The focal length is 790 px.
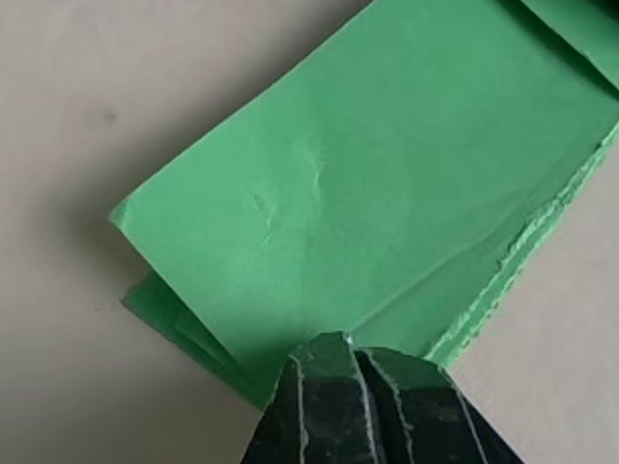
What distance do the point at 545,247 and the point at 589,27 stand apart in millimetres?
40

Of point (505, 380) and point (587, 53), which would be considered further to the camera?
point (587, 53)

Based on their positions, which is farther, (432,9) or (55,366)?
(432,9)

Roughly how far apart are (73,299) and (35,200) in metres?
0.016

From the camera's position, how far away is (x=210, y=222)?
0.363 ft

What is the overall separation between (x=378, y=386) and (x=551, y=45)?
0.239 feet

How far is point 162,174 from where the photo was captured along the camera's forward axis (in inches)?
4.37

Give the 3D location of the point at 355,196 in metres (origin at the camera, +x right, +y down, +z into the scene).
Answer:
(0.007, -0.005, 0.117)

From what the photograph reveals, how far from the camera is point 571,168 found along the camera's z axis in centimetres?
12.4

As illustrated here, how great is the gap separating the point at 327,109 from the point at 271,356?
0.039 meters

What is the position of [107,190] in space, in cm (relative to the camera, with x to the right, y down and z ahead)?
(-2.9, -0.6, 11.4)

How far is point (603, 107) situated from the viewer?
5.09 inches

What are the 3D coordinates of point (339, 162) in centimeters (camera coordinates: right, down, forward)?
(0.4, -1.0, 11.9)

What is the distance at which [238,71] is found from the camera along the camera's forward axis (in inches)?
4.93

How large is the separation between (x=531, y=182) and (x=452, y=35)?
0.091ft

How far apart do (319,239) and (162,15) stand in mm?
46

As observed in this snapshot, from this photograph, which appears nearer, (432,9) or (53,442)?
(53,442)

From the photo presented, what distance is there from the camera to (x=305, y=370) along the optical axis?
3.41 inches

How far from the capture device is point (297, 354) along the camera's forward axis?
0.093 meters

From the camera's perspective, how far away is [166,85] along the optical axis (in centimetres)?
12.2

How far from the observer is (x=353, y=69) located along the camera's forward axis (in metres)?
0.125
